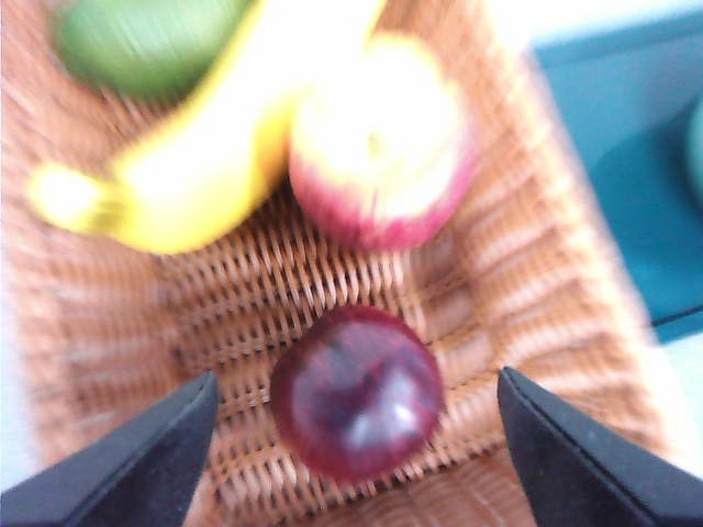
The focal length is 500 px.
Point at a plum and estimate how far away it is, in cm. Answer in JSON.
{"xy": [357, 393], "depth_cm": 15.4}
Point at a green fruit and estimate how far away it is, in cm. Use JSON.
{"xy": [144, 37], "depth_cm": 19.3}
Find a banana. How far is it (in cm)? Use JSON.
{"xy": [188, 165], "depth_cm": 17.4}
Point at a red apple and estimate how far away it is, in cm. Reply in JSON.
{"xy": [379, 144], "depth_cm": 17.0}
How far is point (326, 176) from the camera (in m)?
0.171
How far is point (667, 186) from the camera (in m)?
0.254
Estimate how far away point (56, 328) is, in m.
0.162
